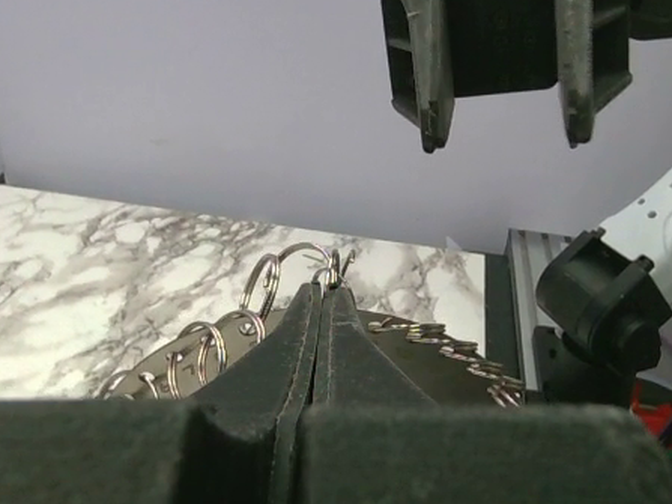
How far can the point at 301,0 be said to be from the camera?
0.68m

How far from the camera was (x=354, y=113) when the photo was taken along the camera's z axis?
728 mm

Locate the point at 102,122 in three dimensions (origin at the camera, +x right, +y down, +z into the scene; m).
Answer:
(-0.322, -0.179, 0.812)

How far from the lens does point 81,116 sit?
814 millimetres

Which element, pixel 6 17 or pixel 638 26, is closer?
pixel 638 26

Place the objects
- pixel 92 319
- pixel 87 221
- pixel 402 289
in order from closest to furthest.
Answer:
pixel 92 319, pixel 402 289, pixel 87 221

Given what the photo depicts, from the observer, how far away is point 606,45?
7.48 inches

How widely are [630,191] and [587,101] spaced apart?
0.64m

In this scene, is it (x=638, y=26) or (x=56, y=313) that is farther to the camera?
(x=56, y=313)

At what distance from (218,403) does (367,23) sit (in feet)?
2.17

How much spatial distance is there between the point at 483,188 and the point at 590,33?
24.02 inches

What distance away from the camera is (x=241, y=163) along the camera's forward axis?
79.5 cm

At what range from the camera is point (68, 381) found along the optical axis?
1.668 ft

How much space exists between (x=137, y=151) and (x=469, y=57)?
2.286ft

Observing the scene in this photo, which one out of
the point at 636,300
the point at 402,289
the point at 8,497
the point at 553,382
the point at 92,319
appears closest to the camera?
the point at 8,497

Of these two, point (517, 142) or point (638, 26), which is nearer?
point (638, 26)

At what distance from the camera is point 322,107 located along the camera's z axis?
2.403ft

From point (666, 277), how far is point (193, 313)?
1.391 ft

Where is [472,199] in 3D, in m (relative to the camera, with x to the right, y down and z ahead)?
(0.176, -0.068, 0.751)

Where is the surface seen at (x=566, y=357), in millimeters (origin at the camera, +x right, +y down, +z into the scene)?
(187, 85, 476)

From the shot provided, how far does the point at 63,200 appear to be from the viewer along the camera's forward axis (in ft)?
2.64

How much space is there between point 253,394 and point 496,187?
2.283ft

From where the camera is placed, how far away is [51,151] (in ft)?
2.80
